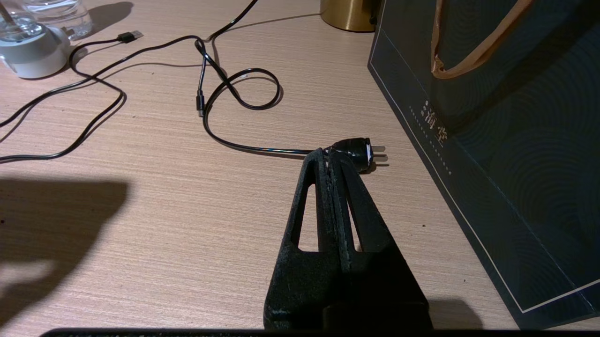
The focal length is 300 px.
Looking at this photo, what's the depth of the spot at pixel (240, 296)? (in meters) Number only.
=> 0.211
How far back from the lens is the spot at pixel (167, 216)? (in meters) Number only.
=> 0.250
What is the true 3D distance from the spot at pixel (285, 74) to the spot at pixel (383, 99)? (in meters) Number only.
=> 0.126
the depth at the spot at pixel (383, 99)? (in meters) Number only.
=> 0.355
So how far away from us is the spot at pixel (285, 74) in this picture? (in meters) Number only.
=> 0.383
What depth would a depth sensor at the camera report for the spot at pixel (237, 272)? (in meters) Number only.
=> 0.222
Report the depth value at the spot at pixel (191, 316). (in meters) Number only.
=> 0.201
